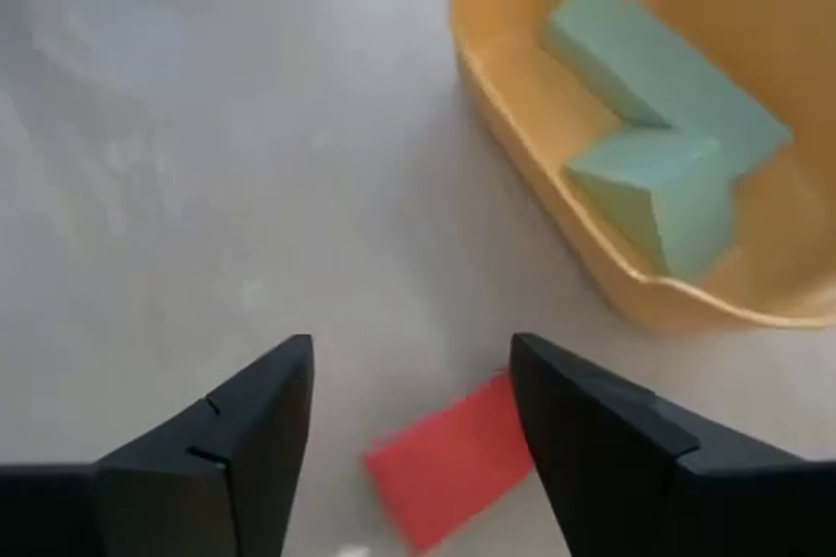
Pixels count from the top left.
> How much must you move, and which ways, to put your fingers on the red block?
0.4 inches right / 1.8 inches down / 0.9 inches forward
